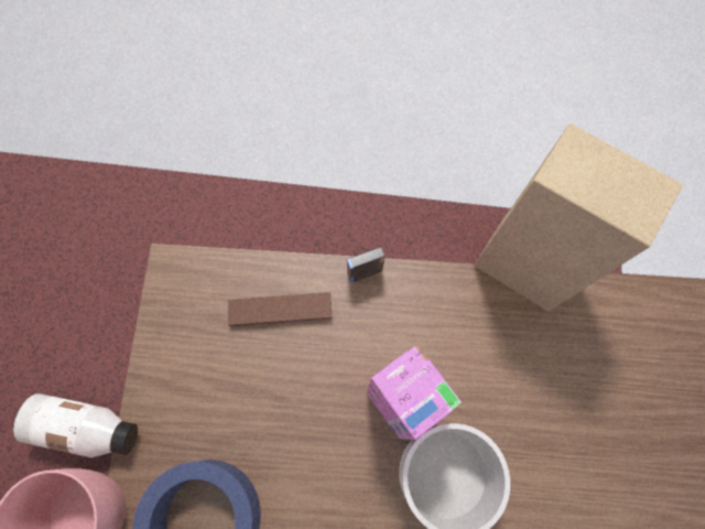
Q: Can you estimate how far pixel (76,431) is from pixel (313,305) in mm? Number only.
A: 253
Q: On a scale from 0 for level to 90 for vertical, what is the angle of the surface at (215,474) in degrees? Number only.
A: 0
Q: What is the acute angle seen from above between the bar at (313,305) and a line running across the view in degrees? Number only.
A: 4
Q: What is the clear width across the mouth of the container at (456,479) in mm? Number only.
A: 84
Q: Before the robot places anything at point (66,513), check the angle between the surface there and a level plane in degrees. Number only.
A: 0
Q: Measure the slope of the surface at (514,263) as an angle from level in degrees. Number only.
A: 90
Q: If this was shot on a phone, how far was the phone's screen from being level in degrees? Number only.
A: 17
